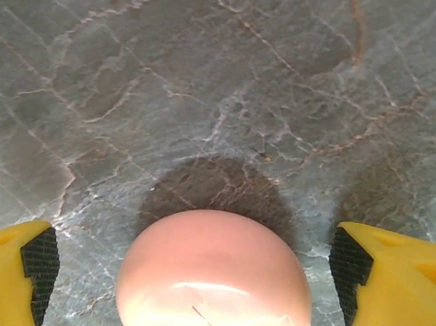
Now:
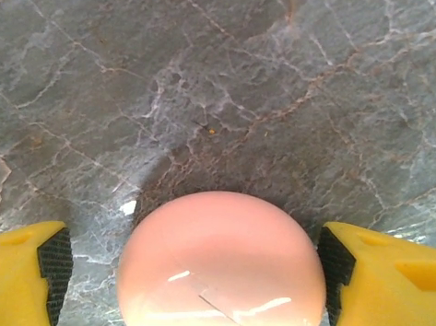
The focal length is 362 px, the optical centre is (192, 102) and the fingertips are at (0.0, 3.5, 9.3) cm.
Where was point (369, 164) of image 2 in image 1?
[423, 203]
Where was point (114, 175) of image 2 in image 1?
[170, 190]
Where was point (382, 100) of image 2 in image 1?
out of view
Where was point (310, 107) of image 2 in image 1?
[368, 144]
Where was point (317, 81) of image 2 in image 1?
[378, 120]
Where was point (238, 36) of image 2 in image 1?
[303, 72]
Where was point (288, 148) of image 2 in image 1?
[341, 181]
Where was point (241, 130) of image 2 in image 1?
[296, 160]
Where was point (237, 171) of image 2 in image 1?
[288, 198]
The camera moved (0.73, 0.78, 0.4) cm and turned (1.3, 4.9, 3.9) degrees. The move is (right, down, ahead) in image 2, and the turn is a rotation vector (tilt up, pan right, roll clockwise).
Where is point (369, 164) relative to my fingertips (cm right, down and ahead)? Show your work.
Same point in image 1: (423, 203)
Lens distortion: small
Corrected for the turn = (423, 203) rotated by (-1.3, -4.9, -3.9) degrees = (389, 192)
Parallax in y = 192 - 164 = 28 px
Pixels from centre = 192 - 102 = 90 px
Depth = (focal length * move down - pixels from centre * move ahead) / parallax = (362 * 0.78 - 90 * 0.4) / 28 = (282.36 - 36) / 28 = 246.36 / 28 = 8.8 cm
Right of the camera = (x - centre x) * depth / focal length = (369 - 192) * 8.8 / 362 = 4.3 cm
Down from the camera = (y - centre y) * depth / focal length = (164 - 102) * 8.8 / 362 = 1.5 cm
From the fingertips = (right, down, depth) - fingertips = (4.3, 1.5, 8.8) - (0.0, 3.5, 9.3) = (4.3, -2.0, -0.5) cm
Between the fingers? no
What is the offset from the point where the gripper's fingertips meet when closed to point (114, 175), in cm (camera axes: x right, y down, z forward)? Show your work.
Same point in image 1: (170, 190)
Lens distortion: small
Corrected for the turn = (170, 190) rotated by (-1.3, -4.9, -3.9) degrees = (145, 202)
Parallax in x = 145 - 114 = 31 px
Pixels from centre = 145 - 192 = -47 px
Depth = (focal length * move right - pixels from centre * move ahead) / parallax = (362 * 0.73 - (-47) * 0.4) / 31 = (264.26 - (-18.8)) / 31 = 283.06 / 31 = 9.1 cm
Right of the camera = (x - centre x) * depth / focal length = (114 - 192) * 9.1 / 362 = -2.0 cm
Down from the camera = (y - centre y) * depth / focal length = (175 - 102) * 9.1 / 362 = 1.8 cm
From the fingertips = (right, down, depth) - fingertips = (-2.0, 1.8, 9.1) - (0.0, 3.5, 9.3) = (-2.0, -1.7, -0.2) cm
Between the fingers? maybe
